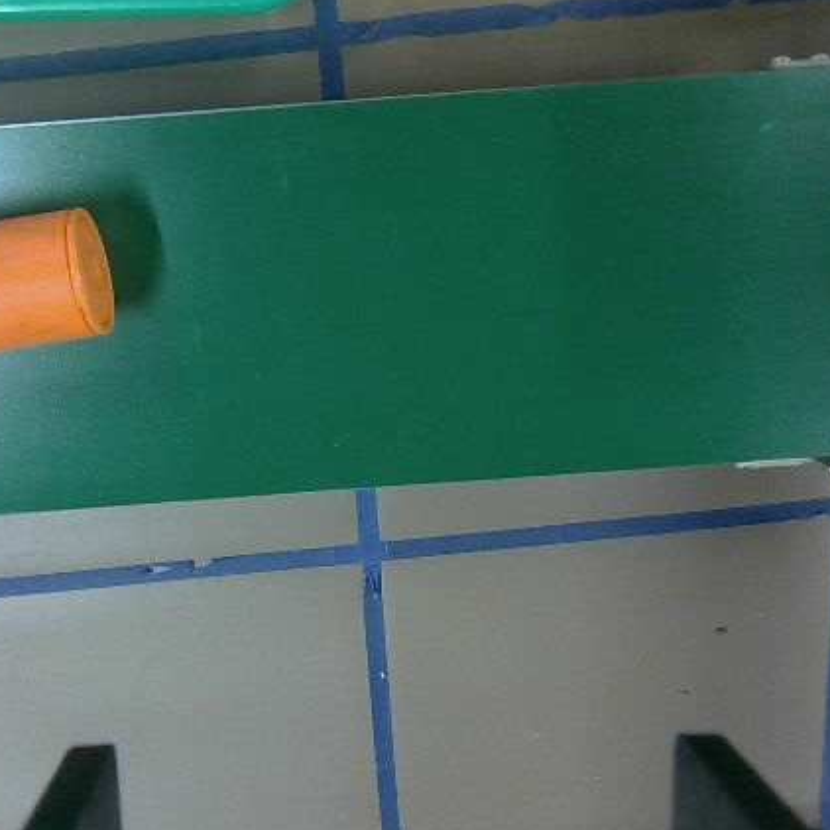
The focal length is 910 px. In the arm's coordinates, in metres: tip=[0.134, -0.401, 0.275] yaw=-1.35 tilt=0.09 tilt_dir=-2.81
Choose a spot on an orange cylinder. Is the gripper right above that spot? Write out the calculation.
Orange cylinder: at (18, 282)
Going straight down, the gripper lands at: (347, 472)
Error right in the image ≈ -0.115 m
Error up in the image ≈ 0.078 m
Image right, in the arm's axes = (cos(yaw), sin(yaw)) = (cos(-1.35), sin(-1.35)) = (0.219, -0.976)
Image up, in the arm's axes = (-sin(yaw), cos(yaw)) = (0.976, 0.219)
Move = error right × image right + error up × image up = -0.115 × (0.219, -0.976) + 0.078 × (0.976, 0.219) = (0.051, 0.129) m
New position = tip + move = (0.134, -0.401) + (0.051, 0.129) = (0.185, -0.272) m
Distance to move = √(0.051² + 0.129²) = 0.139 m
Lined up (within 0.02 m)? 0.139 ≥ 0.02, so no
